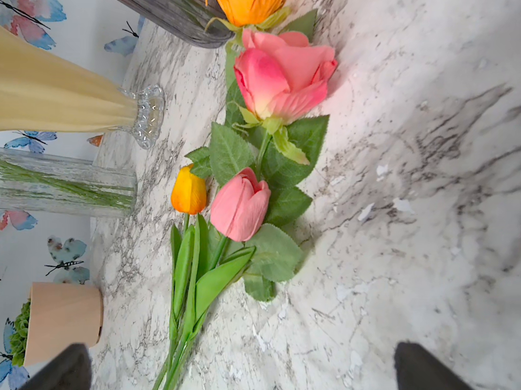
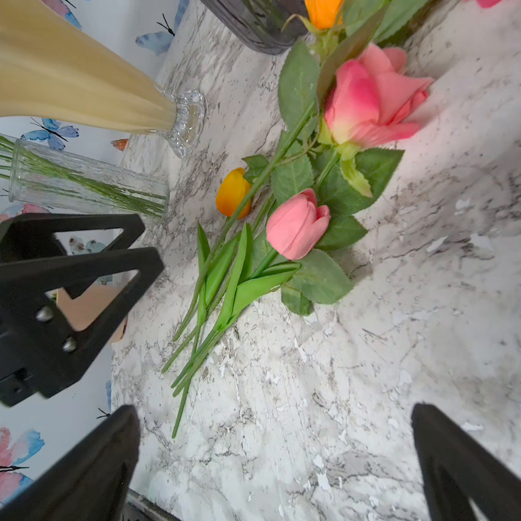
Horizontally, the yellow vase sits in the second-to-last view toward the left.
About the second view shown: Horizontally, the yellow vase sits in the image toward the left.
